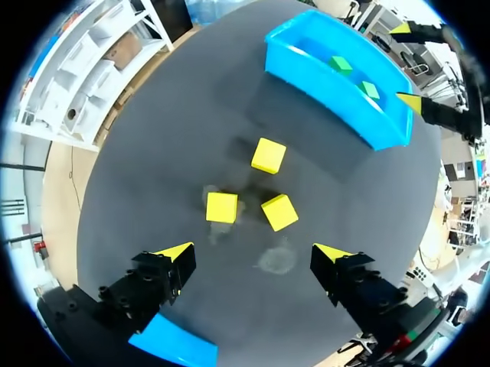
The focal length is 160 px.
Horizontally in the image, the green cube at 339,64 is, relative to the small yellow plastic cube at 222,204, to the right.
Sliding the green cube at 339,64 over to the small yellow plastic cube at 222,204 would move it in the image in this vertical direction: down.
